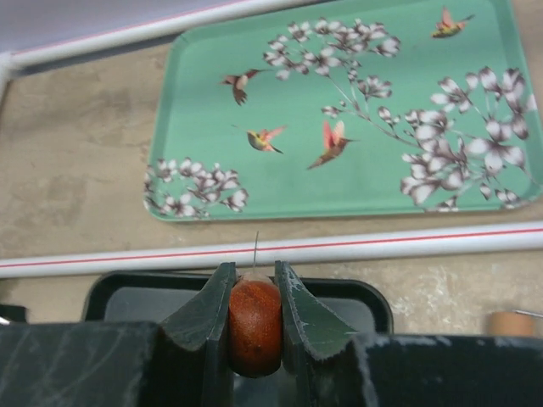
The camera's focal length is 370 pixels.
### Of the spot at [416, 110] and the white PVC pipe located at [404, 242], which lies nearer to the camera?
the white PVC pipe located at [404, 242]

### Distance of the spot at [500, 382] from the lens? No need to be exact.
~37 millimetres

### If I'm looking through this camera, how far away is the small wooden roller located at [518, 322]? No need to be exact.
~309 millimetres

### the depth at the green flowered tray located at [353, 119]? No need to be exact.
~445 millimetres

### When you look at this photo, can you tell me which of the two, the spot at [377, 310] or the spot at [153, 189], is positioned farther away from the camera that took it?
the spot at [153, 189]

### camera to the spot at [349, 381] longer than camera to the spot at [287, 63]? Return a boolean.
false

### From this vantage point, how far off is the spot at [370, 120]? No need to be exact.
~439 millimetres

